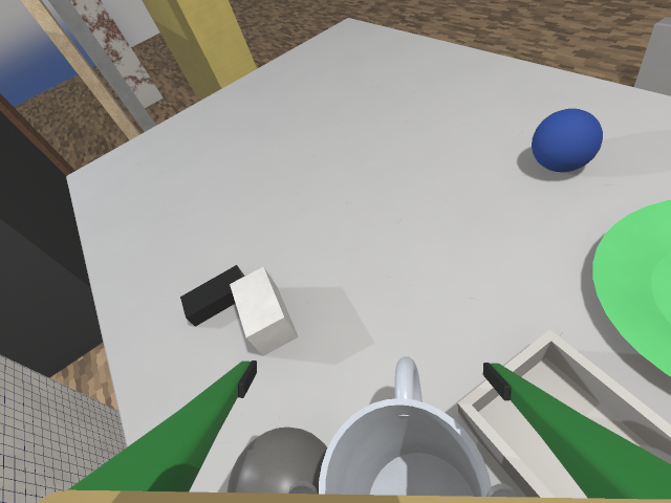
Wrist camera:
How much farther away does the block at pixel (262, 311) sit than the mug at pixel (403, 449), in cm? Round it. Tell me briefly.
Estimated 8cm.
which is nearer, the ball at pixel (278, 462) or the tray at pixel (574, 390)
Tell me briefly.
Looks like the ball.
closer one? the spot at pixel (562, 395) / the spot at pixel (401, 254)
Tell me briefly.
Looks like the spot at pixel (562, 395).
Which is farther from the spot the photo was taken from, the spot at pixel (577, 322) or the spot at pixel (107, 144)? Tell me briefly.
My answer is the spot at pixel (107, 144).
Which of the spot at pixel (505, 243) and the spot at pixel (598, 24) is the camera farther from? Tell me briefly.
The spot at pixel (598, 24), by depth.
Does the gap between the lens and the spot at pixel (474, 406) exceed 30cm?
no
